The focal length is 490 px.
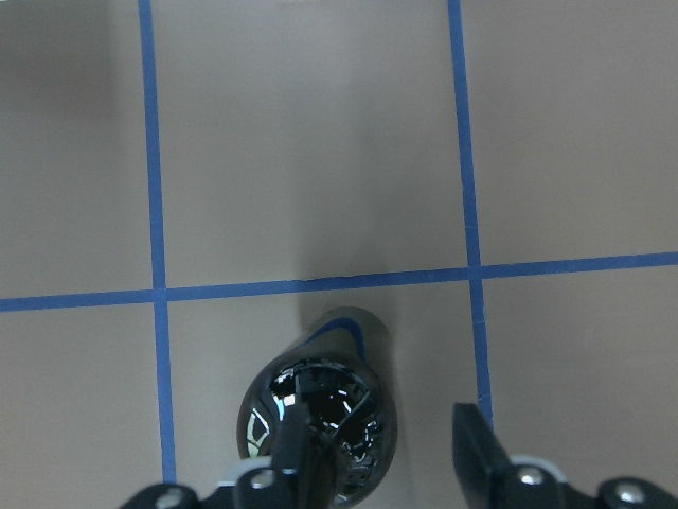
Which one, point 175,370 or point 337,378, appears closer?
point 337,378

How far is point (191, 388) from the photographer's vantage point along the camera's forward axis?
0.371 m

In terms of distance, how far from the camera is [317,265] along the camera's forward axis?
374mm

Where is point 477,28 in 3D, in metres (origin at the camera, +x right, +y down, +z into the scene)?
(0.104, -0.176, 0.381)

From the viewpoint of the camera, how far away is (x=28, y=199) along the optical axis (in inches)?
14.78

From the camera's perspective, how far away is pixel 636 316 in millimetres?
373

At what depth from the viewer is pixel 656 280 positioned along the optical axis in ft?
1.228

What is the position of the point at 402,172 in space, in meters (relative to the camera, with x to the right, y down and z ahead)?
(0.045, -0.063, 0.377)

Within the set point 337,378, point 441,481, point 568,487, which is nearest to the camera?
point 568,487

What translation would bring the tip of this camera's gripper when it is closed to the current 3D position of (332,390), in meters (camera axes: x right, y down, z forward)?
(-0.017, 0.000, 0.049)

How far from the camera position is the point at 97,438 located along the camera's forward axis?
36.9 cm

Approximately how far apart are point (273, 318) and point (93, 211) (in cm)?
16.1

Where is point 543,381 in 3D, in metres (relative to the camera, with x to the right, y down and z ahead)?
(0.152, 0.097, 0.371)

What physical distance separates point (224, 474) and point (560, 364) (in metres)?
0.268

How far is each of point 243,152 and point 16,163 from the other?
17.5 centimetres

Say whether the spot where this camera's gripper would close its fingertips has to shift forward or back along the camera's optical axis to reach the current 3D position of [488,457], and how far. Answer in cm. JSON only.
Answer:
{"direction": "back", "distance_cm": 3.8}

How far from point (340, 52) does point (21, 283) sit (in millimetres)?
302

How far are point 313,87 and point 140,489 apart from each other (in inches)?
13.26

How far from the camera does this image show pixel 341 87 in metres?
0.379

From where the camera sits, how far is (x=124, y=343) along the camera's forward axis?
37.2 cm

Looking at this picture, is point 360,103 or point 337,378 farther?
point 360,103

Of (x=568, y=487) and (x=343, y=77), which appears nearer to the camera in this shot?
(x=568, y=487)

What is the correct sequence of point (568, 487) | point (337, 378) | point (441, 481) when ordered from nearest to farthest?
point (568, 487)
point (337, 378)
point (441, 481)

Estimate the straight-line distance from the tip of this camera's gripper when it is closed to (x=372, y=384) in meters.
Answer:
0.058

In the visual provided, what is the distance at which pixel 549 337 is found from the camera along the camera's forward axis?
37.2 centimetres

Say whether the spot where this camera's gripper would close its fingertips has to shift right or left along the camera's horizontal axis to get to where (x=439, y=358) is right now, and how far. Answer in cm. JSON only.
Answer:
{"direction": "right", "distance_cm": 6.1}

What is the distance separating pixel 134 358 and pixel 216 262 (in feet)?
0.314
